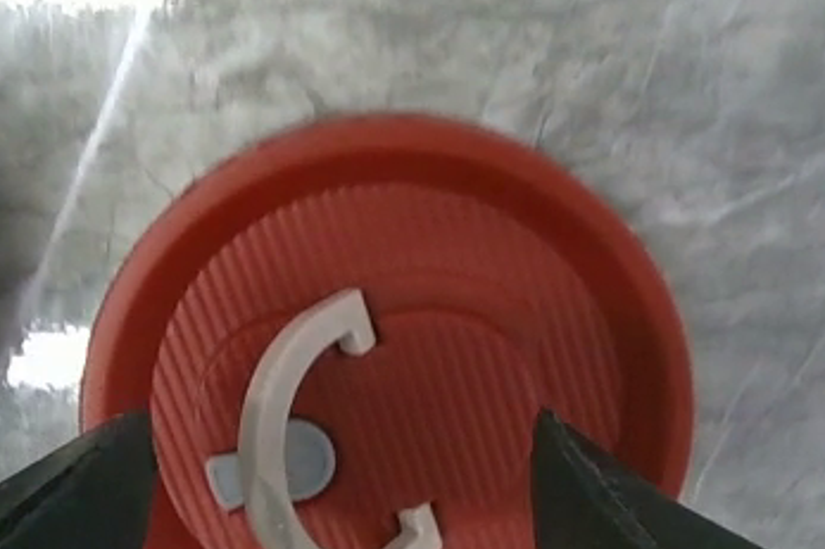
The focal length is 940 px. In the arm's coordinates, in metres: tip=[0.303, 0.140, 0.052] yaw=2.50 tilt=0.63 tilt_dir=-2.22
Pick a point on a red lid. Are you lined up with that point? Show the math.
Red lid: at (512, 293)
Spot straight below the gripper: (342, 390)
Gap right in the picture ≈ 0.031 m
Gap up in the picture ≈ 0.017 m
Picture right, in the arm's axes = (cos(yaw), sin(yaw)) = (cos(2.50), sin(2.50)) = (-0.801, 0.598)
Picture up, in the arm's axes = (-sin(yaw), cos(yaw)) = (-0.598, -0.801)
Move = gap right × picture right + gap up × picture up = 0.031 × (-0.801, 0.598) + 0.017 × (-0.598, -0.801) = (-0.035, 0.005) m
New position = tip + move = (0.303, 0.140) + (-0.035, 0.005) = (0.268, 0.145) m
Length of the move = √((-0.035)² + 0.005²) = 0.035 m
Lined up (within 0.02 m)? 0.035 ≥ 0.02, so no
